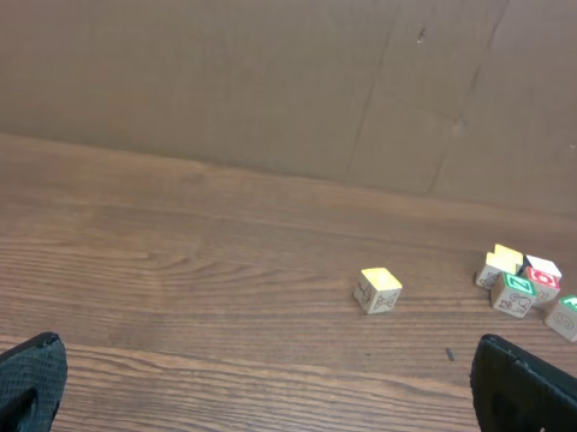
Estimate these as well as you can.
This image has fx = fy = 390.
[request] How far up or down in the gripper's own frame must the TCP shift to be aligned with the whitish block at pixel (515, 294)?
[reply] down: 17.2 cm
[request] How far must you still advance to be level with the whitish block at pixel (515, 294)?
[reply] 24.9 cm
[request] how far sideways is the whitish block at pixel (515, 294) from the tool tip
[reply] right: 25.6 cm
